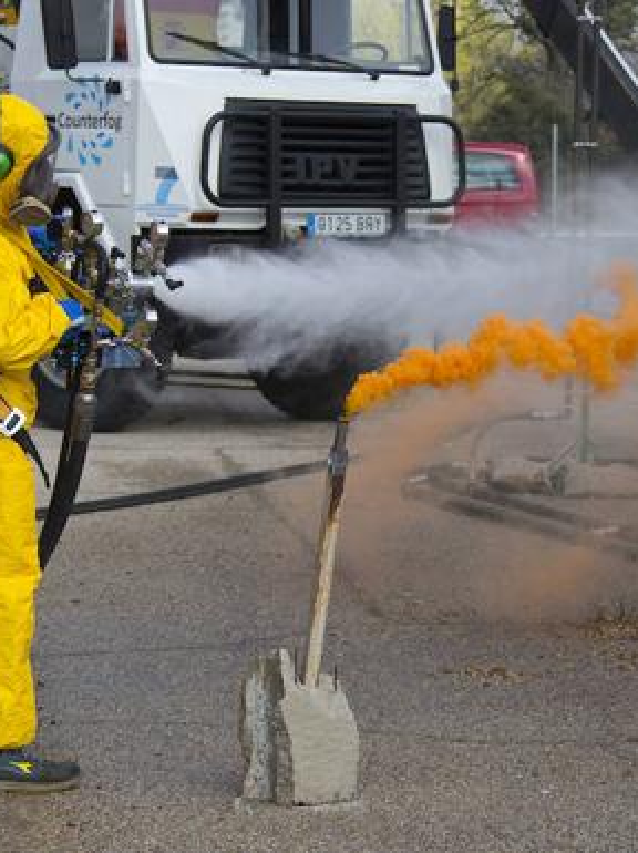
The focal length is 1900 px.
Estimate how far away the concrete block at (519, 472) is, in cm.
935.9
